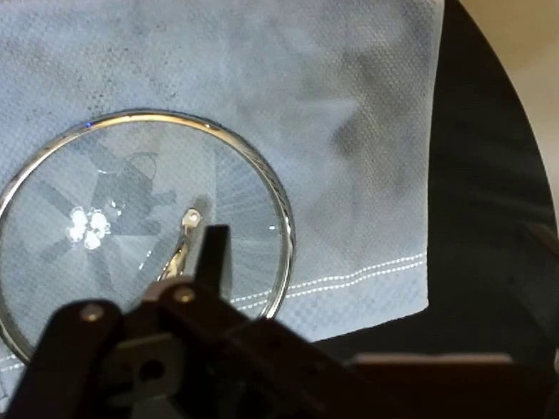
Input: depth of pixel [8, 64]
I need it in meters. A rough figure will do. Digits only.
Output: 0.36
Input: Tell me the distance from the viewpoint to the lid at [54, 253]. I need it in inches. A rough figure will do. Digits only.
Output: 17
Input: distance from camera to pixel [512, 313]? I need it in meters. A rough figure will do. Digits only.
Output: 0.62
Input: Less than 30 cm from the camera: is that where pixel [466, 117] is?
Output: Nope.
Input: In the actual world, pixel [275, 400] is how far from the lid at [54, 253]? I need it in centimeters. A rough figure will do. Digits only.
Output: 38
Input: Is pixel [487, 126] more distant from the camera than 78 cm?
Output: Nope.
